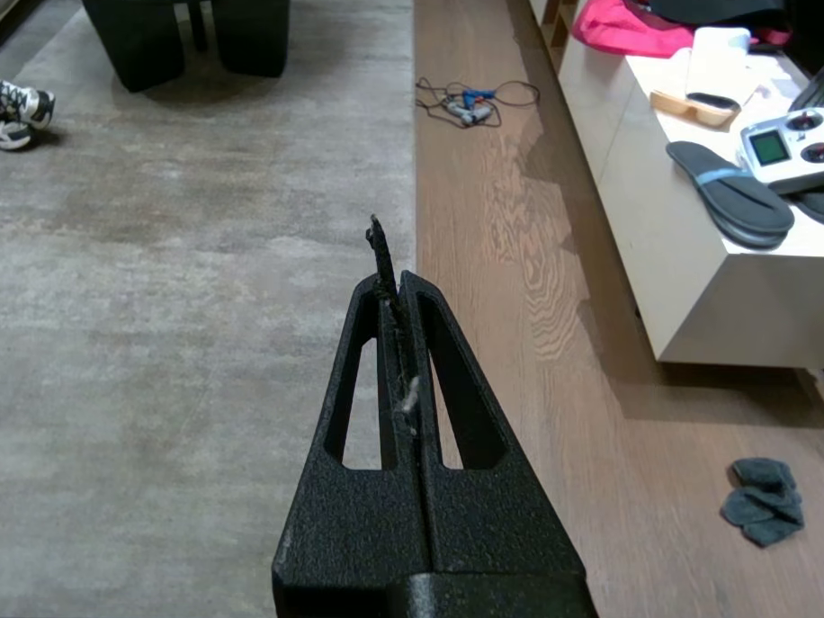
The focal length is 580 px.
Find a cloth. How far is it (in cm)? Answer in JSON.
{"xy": [763, 504], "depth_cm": 103.8}
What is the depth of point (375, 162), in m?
1.757
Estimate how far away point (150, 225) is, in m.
1.568
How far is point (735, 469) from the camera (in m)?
1.098
